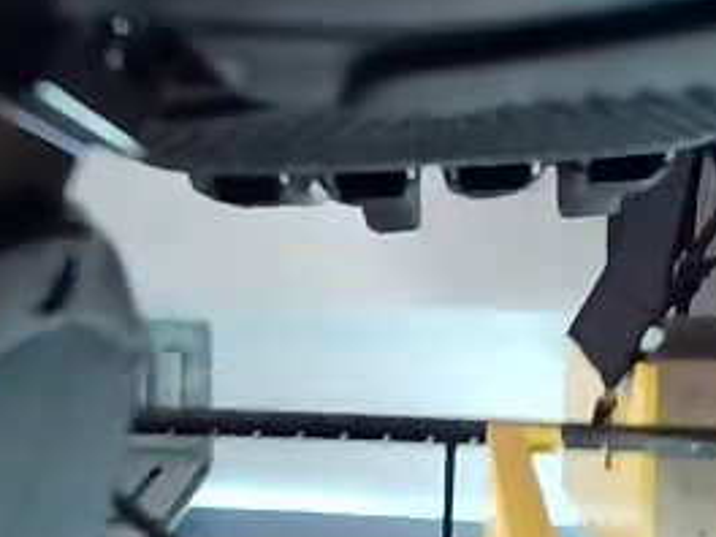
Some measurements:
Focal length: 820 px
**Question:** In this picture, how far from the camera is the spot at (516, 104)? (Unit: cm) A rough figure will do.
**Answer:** 6

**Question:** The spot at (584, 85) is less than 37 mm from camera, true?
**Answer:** No.

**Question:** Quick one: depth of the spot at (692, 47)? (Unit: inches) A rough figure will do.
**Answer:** 2

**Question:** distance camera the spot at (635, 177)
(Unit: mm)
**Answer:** 98

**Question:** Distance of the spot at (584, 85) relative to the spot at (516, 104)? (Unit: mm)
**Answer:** 5

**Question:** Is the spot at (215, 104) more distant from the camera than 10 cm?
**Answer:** No.

